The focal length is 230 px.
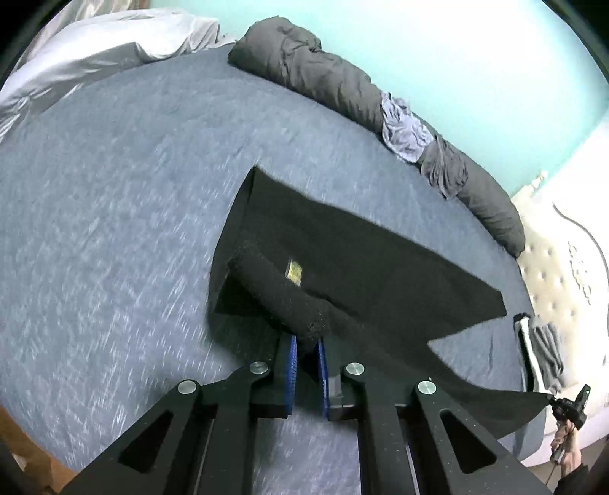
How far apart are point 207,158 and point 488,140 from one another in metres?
1.468

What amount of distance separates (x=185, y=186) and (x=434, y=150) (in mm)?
945

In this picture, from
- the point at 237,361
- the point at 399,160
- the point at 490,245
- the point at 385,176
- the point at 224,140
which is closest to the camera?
the point at 237,361

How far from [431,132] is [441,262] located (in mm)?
698

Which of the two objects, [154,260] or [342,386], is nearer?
[342,386]

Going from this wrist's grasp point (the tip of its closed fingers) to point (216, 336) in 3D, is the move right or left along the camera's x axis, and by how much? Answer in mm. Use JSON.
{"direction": "left", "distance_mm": 88}

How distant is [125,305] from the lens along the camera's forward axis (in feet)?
0.578

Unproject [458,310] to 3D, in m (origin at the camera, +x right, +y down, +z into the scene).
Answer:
(0.353, 0.118, 0.441)

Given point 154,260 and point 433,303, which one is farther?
point 433,303

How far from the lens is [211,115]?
0.404 metres

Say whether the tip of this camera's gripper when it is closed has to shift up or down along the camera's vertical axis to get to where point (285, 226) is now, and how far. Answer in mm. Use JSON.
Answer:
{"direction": "up", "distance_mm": 78}

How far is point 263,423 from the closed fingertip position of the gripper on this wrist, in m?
0.143

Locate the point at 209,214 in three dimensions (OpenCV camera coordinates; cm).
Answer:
(-12.3, -5.7, 28.1)

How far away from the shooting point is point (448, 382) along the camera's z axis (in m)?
0.322

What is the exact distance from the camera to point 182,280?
0.223 metres

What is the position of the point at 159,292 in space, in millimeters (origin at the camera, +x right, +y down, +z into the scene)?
(-146, 35, 203)

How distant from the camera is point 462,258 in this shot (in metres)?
0.616

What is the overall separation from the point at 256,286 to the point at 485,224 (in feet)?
4.165

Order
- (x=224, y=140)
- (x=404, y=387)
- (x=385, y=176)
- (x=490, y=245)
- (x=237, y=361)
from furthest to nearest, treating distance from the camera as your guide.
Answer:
(x=490, y=245)
(x=385, y=176)
(x=224, y=140)
(x=237, y=361)
(x=404, y=387)

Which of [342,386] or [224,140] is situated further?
[224,140]

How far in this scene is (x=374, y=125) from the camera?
74.0cm

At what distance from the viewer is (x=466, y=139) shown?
3.169ft

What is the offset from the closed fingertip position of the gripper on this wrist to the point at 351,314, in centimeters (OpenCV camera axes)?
(6.4, 4.0, 17.2)

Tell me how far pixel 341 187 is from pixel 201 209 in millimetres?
294

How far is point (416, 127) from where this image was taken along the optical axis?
0.760 m

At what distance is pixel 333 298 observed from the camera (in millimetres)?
301
